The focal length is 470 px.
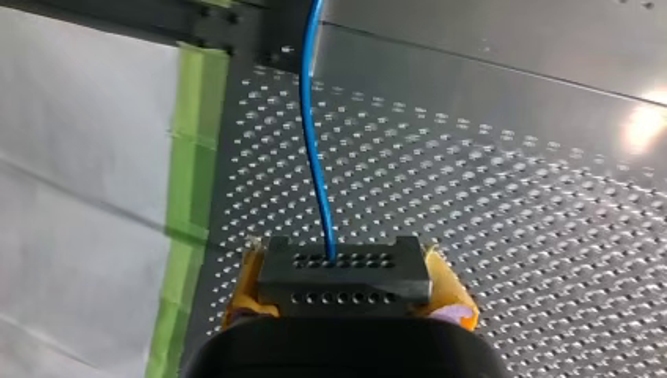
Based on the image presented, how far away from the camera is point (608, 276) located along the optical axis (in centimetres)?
44.1

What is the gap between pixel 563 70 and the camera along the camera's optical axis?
0.400 metres

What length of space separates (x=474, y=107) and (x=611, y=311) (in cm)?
23.3

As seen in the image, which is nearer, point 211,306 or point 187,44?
point 187,44

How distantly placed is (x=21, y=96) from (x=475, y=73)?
497 mm

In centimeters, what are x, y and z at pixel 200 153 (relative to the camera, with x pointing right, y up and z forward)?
(-14.3, 5.2, 50.4)

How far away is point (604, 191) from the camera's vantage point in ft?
1.379

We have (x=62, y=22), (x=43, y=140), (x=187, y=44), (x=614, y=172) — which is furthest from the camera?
(x=43, y=140)

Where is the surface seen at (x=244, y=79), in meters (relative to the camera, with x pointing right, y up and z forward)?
(-0.090, 0.121, 0.468)

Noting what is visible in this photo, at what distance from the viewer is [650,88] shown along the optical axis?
389 mm

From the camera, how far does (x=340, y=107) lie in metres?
0.454

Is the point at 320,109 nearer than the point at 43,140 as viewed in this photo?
Yes

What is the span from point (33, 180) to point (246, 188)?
28.0 centimetres

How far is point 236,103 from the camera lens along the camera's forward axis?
0.477 meters

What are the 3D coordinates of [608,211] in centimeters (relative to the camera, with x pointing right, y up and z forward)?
(24.3, -0.9, 42.5)

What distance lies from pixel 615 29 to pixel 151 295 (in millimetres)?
553

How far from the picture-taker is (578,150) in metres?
0.416

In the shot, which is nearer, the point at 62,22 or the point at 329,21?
the point at 329,21

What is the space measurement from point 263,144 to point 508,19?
25.3 centimetres

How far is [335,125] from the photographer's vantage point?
460mm

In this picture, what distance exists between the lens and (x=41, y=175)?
1.873 ft

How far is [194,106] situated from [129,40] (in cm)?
9.3

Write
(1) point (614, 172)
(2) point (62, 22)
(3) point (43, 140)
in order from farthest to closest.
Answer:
(3) point (43, 140)
(2) point (62, 22)
(1) point (614, 172)
